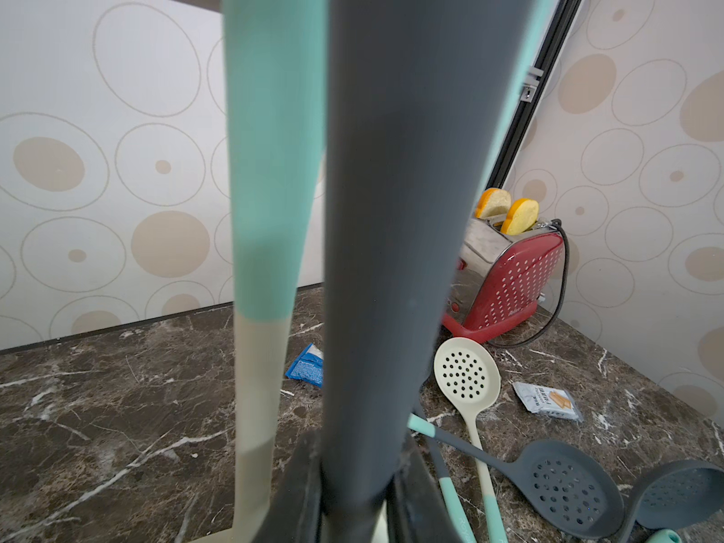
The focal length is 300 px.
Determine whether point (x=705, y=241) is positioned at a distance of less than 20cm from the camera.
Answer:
nope
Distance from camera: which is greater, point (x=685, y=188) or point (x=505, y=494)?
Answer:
point (x=685, y=188)
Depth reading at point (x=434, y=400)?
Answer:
45.2cm
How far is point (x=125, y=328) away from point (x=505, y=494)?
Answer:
54.8cm
